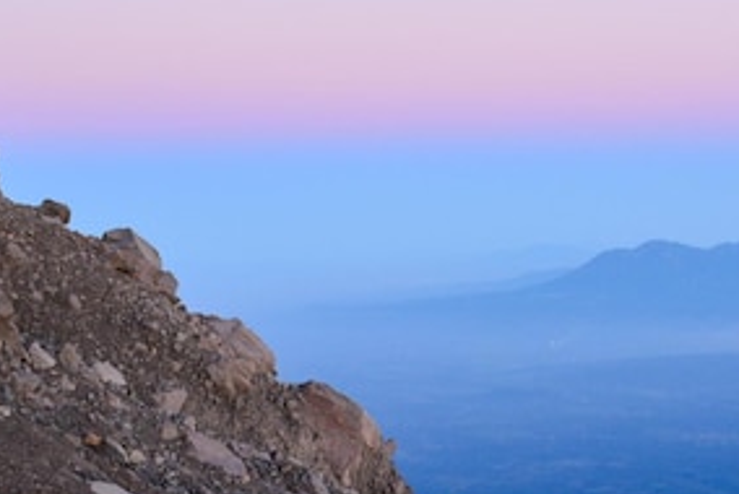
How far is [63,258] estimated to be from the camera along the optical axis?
52.3 feet

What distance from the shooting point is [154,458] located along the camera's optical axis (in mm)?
12670

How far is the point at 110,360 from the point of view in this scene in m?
14.8

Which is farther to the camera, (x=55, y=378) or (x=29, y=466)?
(x=55, y=378)

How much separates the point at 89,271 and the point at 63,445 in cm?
475

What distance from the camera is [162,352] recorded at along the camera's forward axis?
15.5 meters

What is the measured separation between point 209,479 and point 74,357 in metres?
2.02

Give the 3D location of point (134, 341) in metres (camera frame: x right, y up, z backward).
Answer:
(-2.54, -1.02, -15.36)

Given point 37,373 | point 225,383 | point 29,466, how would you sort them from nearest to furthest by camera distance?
point 29,466 → point 37,373 → point 225,383

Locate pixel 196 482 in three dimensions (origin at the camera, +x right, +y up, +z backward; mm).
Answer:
(-1527, -2071, -12622)

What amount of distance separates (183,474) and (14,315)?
2470mm

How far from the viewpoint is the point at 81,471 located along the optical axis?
11.1 m

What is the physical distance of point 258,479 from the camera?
13706 millimetres

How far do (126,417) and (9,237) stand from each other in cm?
333

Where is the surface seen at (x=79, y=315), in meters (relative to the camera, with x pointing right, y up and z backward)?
(-3.09, -0.73, -15.11)

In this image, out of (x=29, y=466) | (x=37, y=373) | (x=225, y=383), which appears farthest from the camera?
(x=225, y=383)

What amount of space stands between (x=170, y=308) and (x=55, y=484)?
20.6ft

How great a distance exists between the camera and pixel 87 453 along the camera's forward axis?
11.8m

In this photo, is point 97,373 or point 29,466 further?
point 97,373

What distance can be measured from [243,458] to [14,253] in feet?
11.3

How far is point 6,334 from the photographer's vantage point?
43.3 feet

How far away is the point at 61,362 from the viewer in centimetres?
1369

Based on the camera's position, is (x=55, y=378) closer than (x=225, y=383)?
Yes
